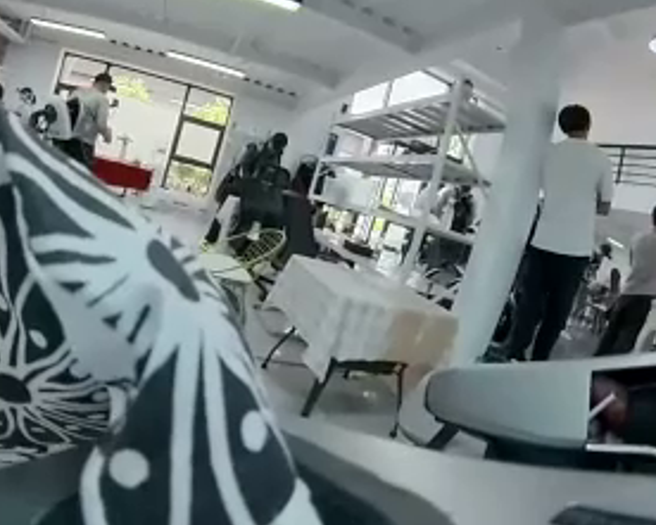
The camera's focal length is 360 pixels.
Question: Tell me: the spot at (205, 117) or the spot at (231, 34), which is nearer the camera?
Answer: The spot at (231, 34) is closer to the camera.

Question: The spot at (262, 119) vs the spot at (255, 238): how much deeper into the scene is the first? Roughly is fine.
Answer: That's about 2.3 metres.

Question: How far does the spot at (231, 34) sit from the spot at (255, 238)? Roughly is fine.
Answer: I get 3.1 metres.

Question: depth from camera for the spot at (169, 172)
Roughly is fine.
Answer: It's 4.8 metres away.

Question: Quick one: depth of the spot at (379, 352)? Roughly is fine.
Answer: It's 1.4 metres away.

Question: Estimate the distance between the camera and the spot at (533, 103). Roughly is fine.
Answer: Estimated at 2.1 metres.

